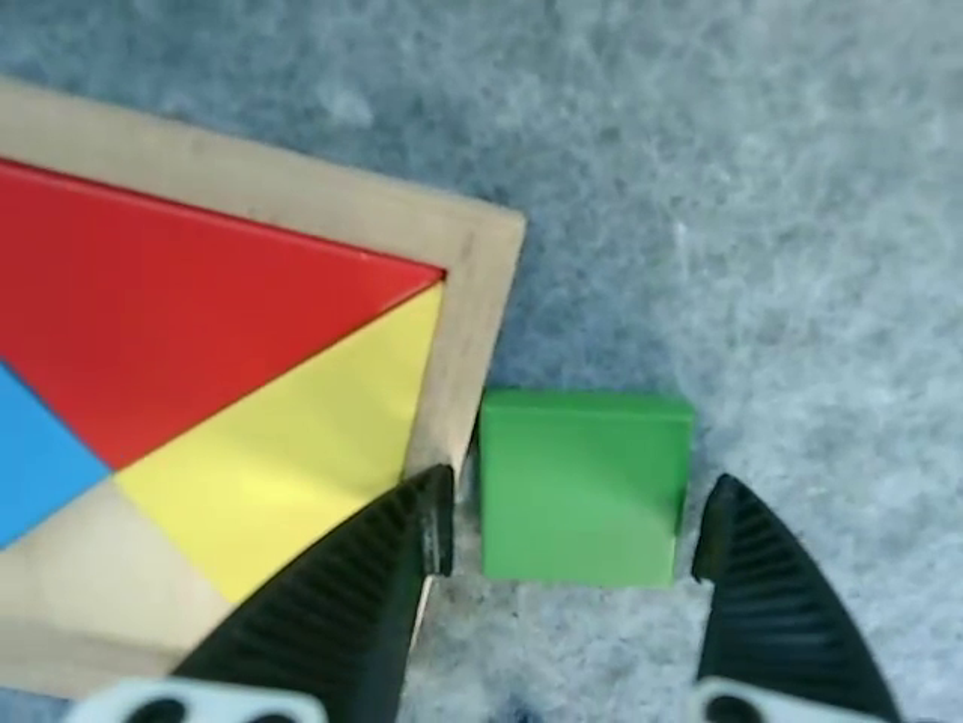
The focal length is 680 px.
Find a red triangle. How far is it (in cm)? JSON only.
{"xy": [148, 309], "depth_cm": 10.5}
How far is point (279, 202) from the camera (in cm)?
9.9
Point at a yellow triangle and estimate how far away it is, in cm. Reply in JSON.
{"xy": [265, 475], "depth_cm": 11.8}
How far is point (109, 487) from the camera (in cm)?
12.8
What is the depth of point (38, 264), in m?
0.10
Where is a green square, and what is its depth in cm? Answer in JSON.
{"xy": [583, 467], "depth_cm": 11.5}
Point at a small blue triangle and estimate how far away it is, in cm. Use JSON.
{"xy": [48, 467], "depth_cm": 11.8}
